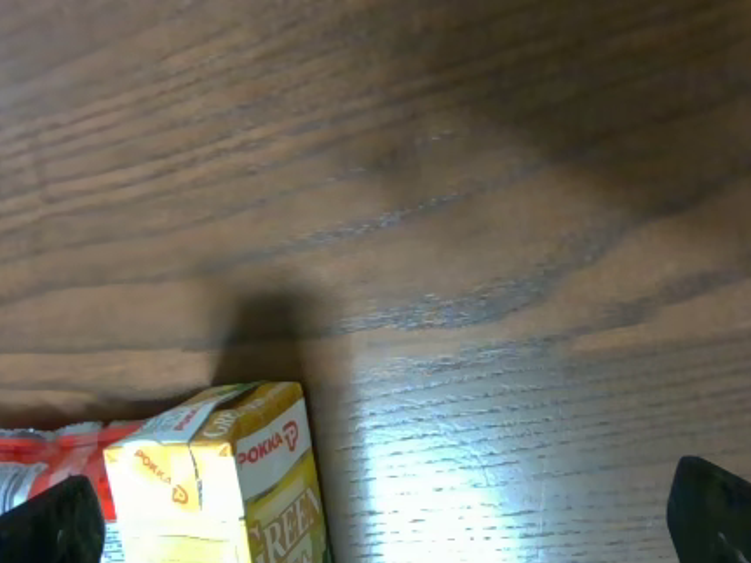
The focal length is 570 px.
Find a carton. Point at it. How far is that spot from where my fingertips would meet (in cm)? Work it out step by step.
Where the fingertips would meet: at (369, 519), depth ≈ 9.5 cm
Carton: at (237, 522), depth ≈ 14.2 cm
Ahead = object depth − fingertip depth = 14.2 − 9.5 = 4.7 cm
Right of the fingertips ≈ -3.3 cm
Down from the fingertips ≈ 1.8 cm
Straight-line distance = √(ahead² + right² + down²) = √(4.7² + (-3.3)² + 1.8²) = 6.0 cm
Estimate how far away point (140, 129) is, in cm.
19.3
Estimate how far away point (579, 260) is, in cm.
16.3
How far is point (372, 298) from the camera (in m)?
0.181
